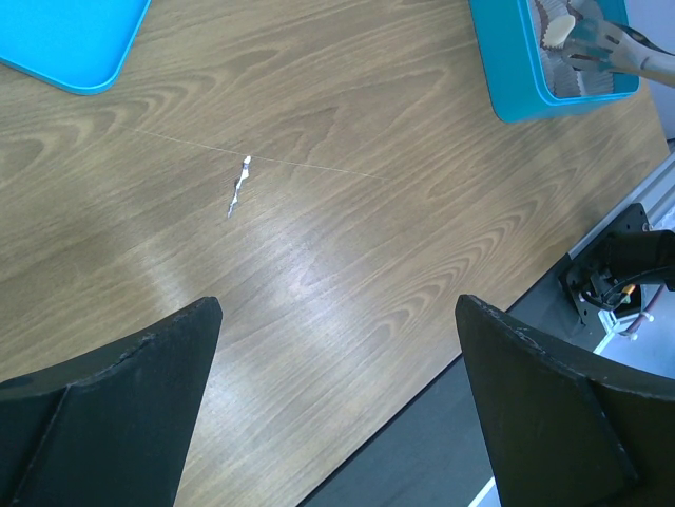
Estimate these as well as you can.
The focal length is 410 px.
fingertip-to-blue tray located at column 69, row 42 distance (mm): 243
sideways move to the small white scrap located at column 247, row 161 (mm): 66 left
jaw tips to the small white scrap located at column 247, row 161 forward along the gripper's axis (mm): 163
